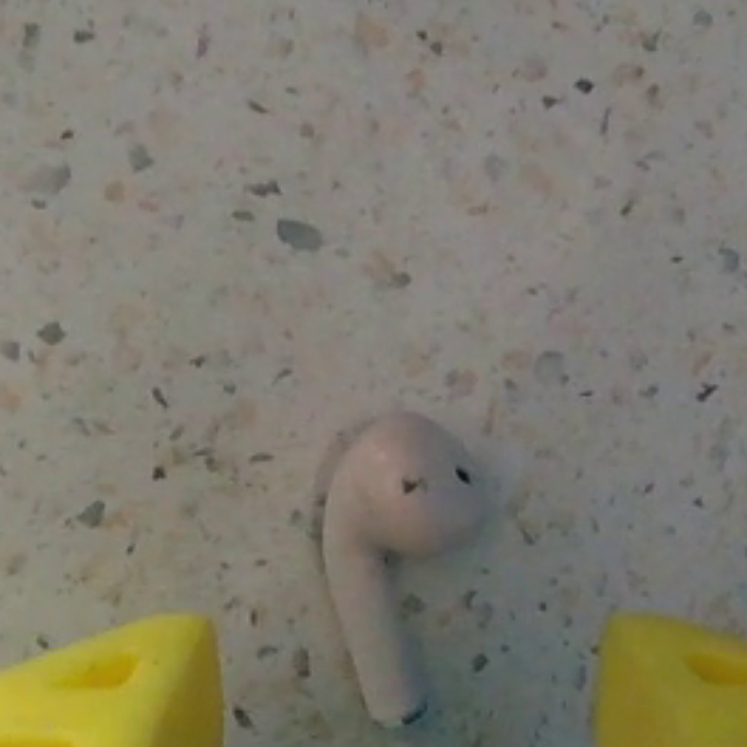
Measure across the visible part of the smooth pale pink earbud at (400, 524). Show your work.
Actual size ~ 2.8 cm
Endpoints: (354, 670), (433, 422)
Size in the image = sqrt((433 - 354)**2 + (670 - 422)**2) = 260 px
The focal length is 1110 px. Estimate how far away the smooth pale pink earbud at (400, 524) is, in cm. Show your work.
Depth = focal length * actual size / size in the image = 1110 * 2.8 / 260 = 12.0 cm
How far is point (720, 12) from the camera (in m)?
0.15
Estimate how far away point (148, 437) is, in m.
0.12
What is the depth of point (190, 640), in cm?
8.4
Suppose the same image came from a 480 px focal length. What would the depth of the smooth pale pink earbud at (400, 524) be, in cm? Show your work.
Depth = focal length * actual size / size in the image = 480 * 2.8 / 260 = 5.2 cm
